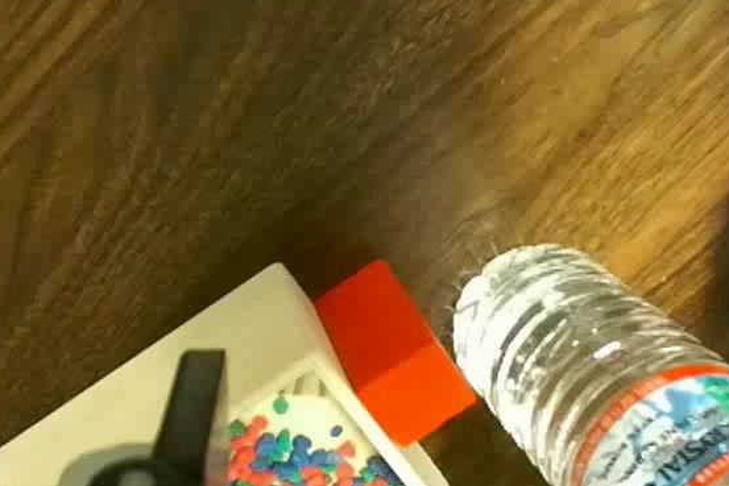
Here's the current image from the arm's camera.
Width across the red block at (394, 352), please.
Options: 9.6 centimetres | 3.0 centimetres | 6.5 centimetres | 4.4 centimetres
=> 3.0 centimetres
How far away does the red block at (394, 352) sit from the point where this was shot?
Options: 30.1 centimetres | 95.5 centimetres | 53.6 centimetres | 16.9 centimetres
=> 30.1 centimetres
